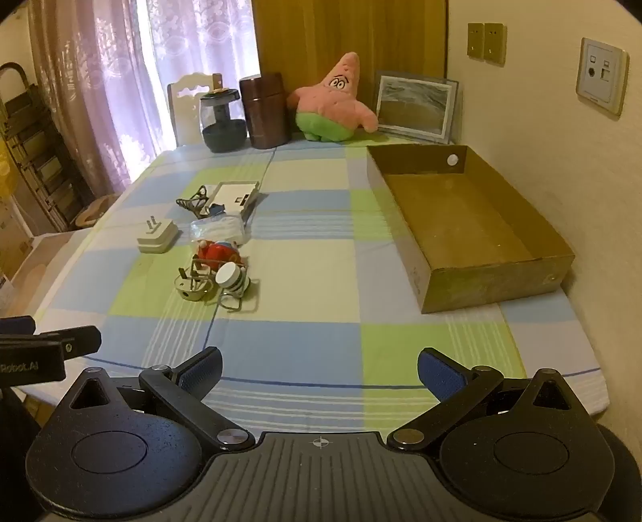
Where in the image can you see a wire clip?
(233, 279)

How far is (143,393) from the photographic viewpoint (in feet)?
0.242

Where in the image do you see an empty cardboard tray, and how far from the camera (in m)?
(493, 277), 0.283 m

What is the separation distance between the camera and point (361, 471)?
0.047m

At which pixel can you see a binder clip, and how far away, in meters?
(216, 210), 0.453 meters

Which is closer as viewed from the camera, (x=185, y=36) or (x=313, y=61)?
(x=313, y=61)

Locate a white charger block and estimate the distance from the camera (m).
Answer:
(157,237), 0.424 m

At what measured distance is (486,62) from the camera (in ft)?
1.384

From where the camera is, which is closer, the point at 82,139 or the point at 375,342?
the point at 375,342

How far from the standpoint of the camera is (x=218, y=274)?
1.135 ft

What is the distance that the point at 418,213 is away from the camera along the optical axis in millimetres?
450

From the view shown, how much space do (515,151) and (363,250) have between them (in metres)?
0.338

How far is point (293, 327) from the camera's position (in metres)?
0.322

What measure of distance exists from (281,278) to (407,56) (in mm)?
684

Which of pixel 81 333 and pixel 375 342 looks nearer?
pixel 81 333

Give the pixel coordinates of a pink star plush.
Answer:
[335,102]

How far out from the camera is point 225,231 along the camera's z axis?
1.407 ft

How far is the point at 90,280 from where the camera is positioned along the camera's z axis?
1.323ft

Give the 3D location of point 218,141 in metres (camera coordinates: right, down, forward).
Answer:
(-0.261, -0.354, 0.695)

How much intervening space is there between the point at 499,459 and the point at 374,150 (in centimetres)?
54.1

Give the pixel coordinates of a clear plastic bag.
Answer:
(219, 230)

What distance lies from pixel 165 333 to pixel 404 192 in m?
0.434

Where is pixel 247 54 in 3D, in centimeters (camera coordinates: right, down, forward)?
(-38.5, -119.4, 124.8)
